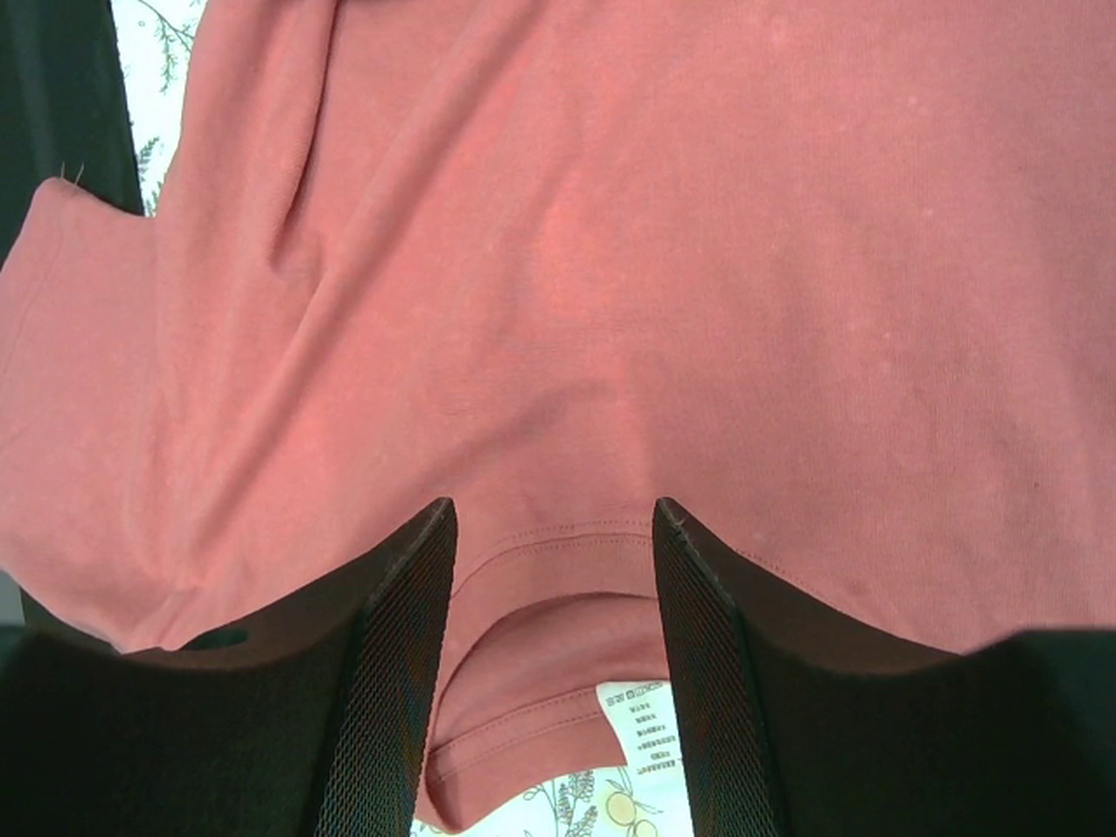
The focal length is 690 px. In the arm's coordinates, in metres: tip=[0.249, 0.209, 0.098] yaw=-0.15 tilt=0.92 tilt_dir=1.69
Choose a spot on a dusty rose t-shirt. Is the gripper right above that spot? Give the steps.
Dusty rose t-shirt: at (551, 265)
Where the gripper would land: (640, 484)
Offset right in the picture ≈ -0.032 m
Offset up in the picture ≈ 0.075 m
Picture right, in the arm's axes = (cos(yaw), sin(yaw)) = (cos(-0.15), sin(-0.15)) = (0.989, -0.149)
Picture up, in the arm's axes = (-sin(yaw), cos(yaw)) = (0.149, 0.989)
Move = offset right · picture right + offset up · picture up = -0.032 · (0.989, -0.149) + 0.075 · (0.149, 0.989) = (-0.020, 0.079) m
New position = tip + move = (0.249, 0.209) + (-0.020, 0.079) = (0.229, 0.288) m
Distance to move = √((-0.020)² + 0.079²) = 0.081 m
Lined up (within 0.02 m)? 0.081 ≥ 0.02, so no
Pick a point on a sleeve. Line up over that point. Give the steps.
Sleeve: at (79, 269)
Where the gripper would land: (640, 484)
Offset right in the picture ≈ -0.267 m
Offset up in the picture ≈ 0.092 m
Picture right, in the arm's axes = (cos(yaw), sin(yaw)) = (cos(-0.15), sin(-0.15)) = (0.989, -0.149)
Picture up, in the arm's axes = (-sin(yaw), cos(yaw)) = (0.149, 0.989)
Move = offset right · picture right + offset up · picture up = -0.267 · (0.989, -0.149) + 0.092 · (0.149, 0.989) = (-0.250, 0.131) m
New position = tip + move = (0.249, 0.209) + (-0.250, 0.131) = (-0.001, 0.340) m
Distance to move = √((-0.250)² + 0.131²) = 0.282 m
Lined up before moving (within 0.02 m)? 0.282 ≥ 0.02, so no
